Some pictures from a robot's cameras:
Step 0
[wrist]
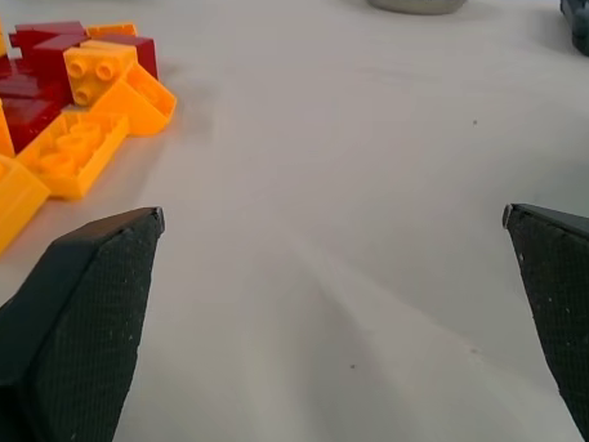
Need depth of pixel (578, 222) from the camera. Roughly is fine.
8 cm.

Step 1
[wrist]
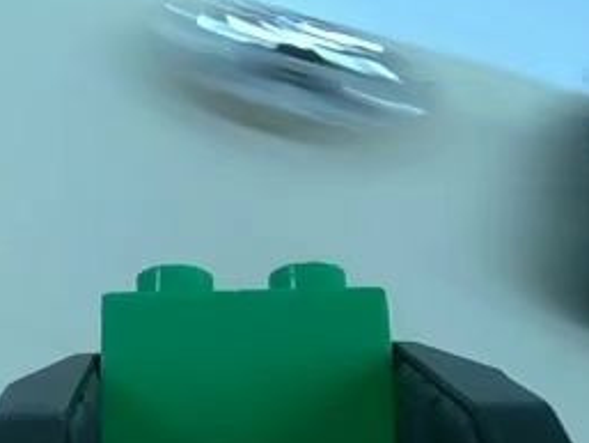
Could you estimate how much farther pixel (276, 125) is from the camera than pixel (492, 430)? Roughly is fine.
40 cm.

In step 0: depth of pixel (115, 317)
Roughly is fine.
8 cm.

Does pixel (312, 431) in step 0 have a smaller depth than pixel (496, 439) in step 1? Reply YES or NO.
NO.

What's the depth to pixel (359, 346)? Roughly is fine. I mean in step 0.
16 cm.

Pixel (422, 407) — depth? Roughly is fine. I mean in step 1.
9 cm.

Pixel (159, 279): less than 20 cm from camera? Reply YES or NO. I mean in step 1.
YES.

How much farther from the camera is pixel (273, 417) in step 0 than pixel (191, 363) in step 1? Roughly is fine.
4 cm.

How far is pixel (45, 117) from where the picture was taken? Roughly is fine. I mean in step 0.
24 cm.

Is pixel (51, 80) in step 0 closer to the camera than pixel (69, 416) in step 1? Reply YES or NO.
NO.

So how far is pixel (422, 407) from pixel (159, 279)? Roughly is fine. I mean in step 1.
3 cm.

